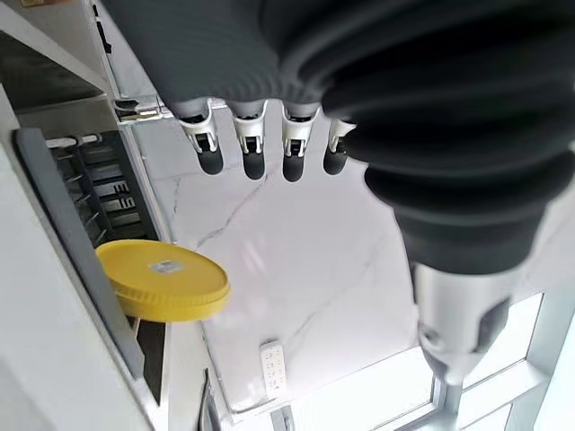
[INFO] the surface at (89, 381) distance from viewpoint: 15.6 cm
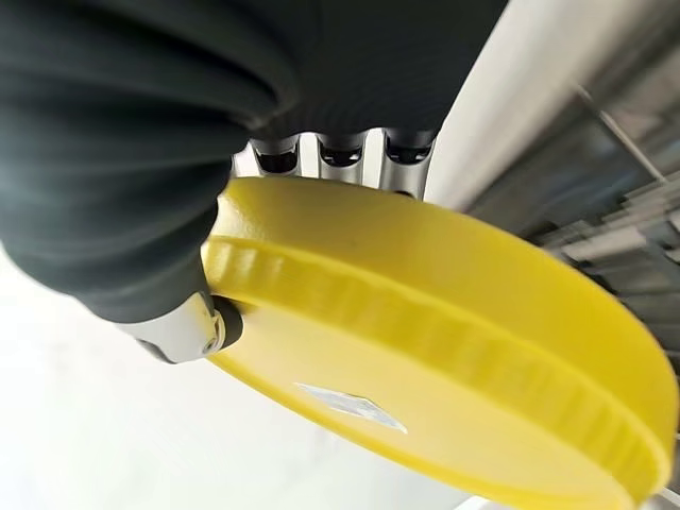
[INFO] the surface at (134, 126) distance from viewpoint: 4.1 cm
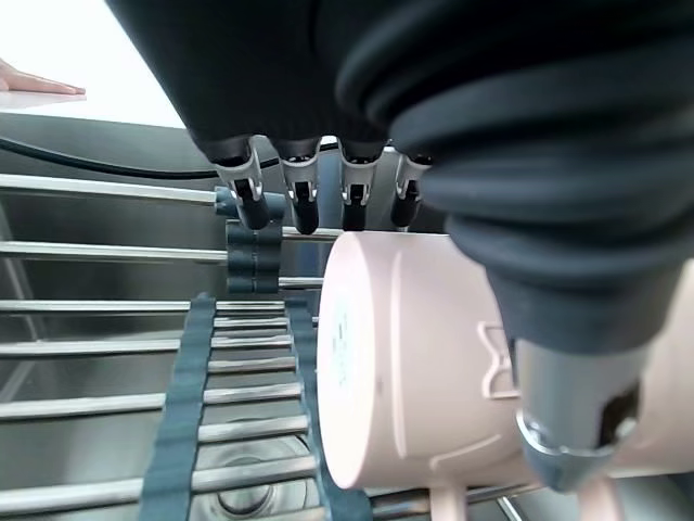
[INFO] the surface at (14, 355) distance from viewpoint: 18.4 cm
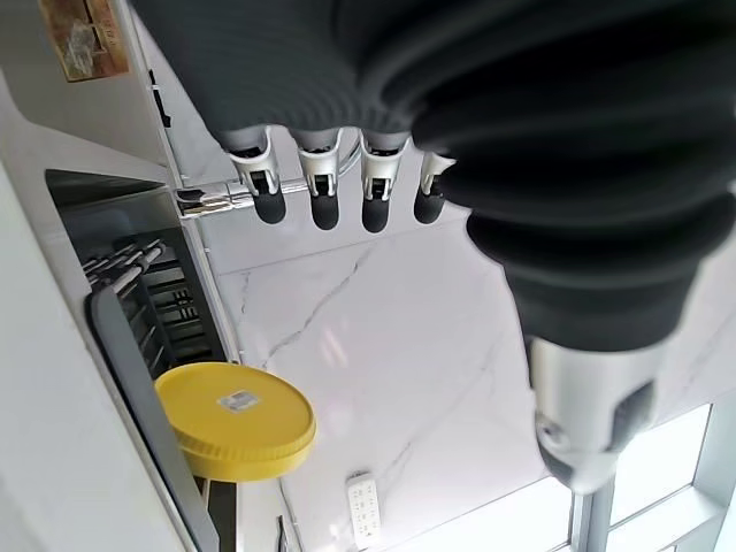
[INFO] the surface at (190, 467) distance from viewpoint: 30.2 cm
